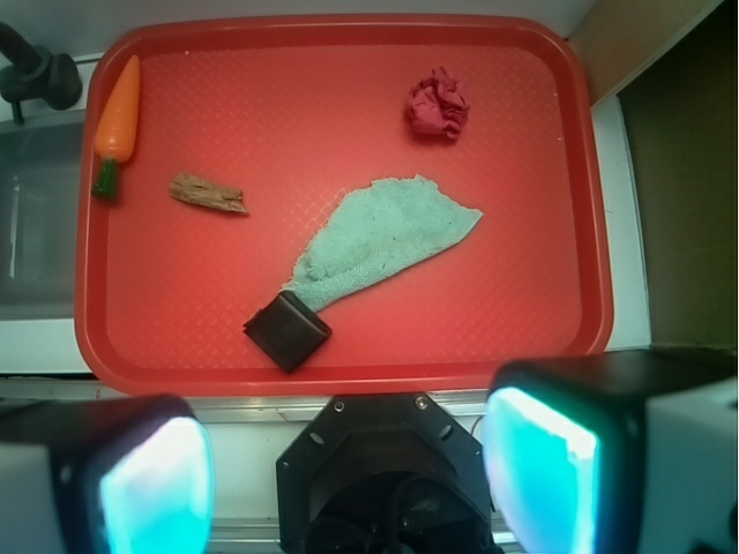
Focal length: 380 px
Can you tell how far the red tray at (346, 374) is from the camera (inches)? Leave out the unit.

11.1

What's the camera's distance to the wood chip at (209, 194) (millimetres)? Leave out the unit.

286

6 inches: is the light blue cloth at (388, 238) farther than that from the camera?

yes

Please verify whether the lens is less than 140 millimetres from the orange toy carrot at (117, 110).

no

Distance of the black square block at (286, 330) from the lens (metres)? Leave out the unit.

0.270

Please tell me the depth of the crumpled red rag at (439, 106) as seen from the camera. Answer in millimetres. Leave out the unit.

286

